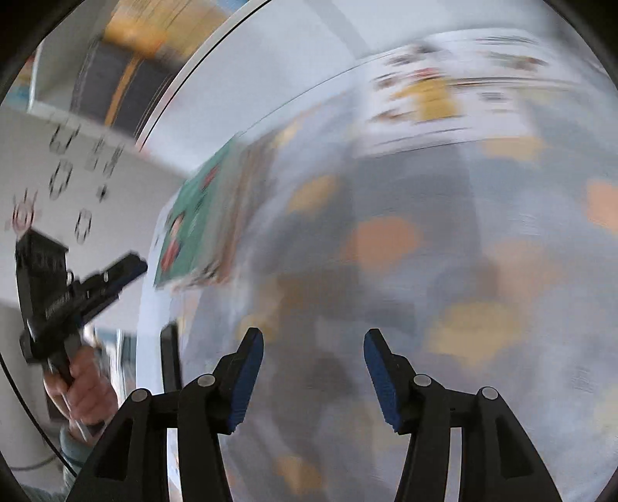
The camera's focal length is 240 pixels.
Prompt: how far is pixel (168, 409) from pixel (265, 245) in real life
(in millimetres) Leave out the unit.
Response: 198

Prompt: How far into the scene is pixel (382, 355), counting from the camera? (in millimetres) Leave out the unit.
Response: 90

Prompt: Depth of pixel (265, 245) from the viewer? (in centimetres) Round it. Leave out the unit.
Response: 24

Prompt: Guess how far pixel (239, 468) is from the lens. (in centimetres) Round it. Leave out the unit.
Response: 19

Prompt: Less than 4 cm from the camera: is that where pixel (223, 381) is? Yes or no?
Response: No.

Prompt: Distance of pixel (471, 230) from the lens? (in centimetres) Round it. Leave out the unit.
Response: 12

